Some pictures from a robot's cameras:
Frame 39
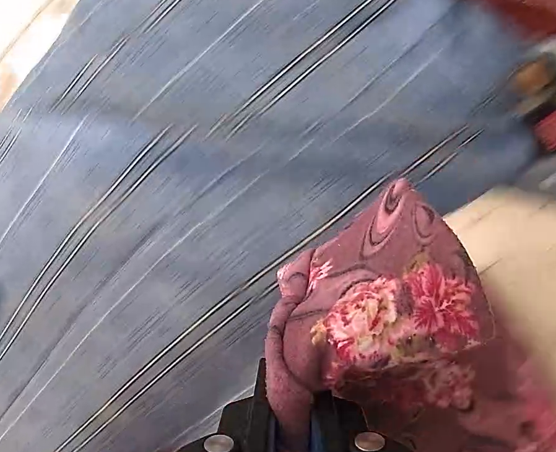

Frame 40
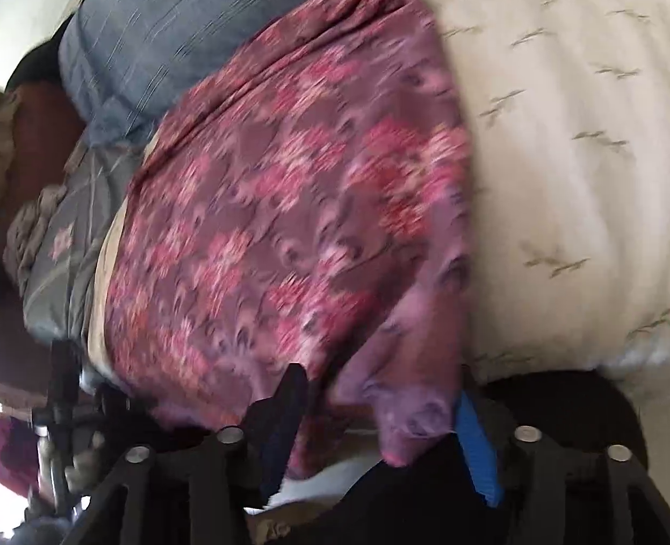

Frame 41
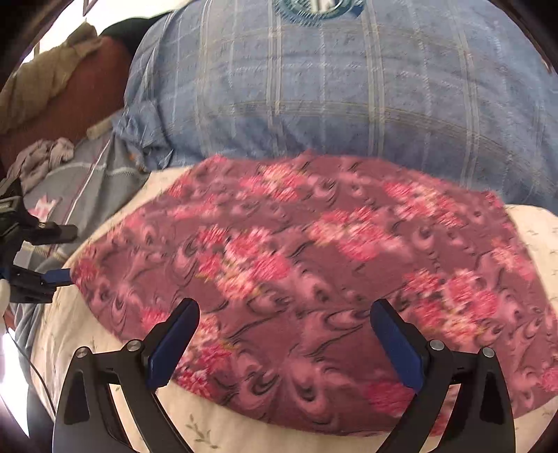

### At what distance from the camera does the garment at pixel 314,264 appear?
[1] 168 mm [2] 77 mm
[1] 168 mm

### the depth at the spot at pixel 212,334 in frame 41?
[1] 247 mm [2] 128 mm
[2] 128 mm

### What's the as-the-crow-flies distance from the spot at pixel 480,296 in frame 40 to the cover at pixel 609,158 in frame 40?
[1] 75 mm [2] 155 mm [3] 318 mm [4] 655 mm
[1] 75 mm

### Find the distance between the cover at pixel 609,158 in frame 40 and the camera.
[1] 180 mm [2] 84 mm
[2] 84 mm

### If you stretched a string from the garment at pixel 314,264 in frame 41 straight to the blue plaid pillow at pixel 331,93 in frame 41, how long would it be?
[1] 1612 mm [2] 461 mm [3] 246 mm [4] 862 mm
[3] 246 mm

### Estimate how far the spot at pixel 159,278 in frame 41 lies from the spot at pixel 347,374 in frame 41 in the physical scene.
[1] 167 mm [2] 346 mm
[1] 167 mm

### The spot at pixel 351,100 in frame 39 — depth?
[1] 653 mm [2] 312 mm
[2] 312 mm

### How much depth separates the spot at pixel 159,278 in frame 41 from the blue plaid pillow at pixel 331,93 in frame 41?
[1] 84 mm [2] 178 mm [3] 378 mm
[1] 84 mm

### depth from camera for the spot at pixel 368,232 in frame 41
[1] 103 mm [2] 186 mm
[2] 186 mm

